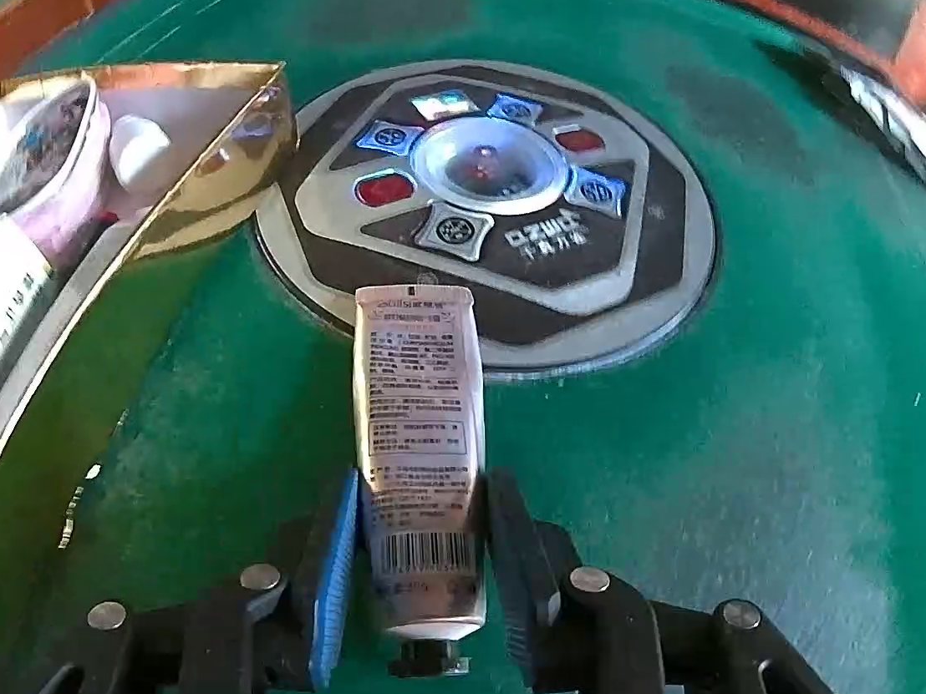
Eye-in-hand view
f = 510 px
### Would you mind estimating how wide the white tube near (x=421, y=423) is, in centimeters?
2.9 cm.

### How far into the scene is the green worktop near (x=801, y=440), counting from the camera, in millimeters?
133 mm.

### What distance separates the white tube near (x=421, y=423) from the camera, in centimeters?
11.7 cm.

